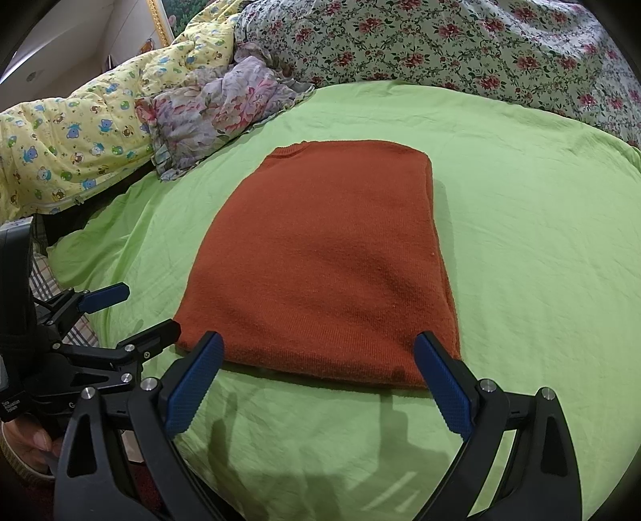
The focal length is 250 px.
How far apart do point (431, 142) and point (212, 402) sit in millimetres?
431

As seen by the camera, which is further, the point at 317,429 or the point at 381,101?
the point at 381,101

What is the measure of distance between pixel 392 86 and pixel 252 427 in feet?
2.049

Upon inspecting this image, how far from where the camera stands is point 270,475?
12.2 centimetres

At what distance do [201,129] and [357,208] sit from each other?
480mm

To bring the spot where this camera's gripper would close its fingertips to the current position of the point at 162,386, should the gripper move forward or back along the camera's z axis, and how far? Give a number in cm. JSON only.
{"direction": "back", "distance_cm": 6.2}

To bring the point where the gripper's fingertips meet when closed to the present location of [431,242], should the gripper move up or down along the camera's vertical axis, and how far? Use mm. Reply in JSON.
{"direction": "up", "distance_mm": 55}

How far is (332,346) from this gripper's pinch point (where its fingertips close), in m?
0.022

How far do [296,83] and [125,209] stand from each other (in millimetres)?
535

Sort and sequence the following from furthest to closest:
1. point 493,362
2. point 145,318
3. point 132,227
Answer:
1. point 132,227
2. point 145,318
3. point 493,362

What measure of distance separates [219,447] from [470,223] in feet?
0.980

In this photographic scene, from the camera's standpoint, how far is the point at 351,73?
464mm

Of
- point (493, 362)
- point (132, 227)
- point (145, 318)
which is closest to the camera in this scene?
point (493, 362)

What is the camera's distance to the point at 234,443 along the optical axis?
142mm

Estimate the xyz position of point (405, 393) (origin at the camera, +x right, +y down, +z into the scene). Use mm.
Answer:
(57, 81, 139)

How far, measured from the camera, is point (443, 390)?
79mm

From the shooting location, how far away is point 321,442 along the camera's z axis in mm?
132

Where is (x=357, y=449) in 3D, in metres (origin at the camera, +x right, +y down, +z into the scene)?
(0.025, 0.114, 0.123)

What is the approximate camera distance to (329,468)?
0.390 ft

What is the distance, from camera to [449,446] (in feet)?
0.345

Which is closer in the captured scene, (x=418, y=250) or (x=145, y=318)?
(x=418, y=250)

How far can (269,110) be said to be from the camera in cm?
51.3

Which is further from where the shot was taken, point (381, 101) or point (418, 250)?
point (381, 101)

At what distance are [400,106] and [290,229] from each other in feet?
1.293

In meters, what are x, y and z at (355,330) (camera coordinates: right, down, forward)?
(0.024, 0.039, 0.151)

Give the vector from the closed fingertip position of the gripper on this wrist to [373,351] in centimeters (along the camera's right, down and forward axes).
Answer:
(3.3, 1.4, 1.2)

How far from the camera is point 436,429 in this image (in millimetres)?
116
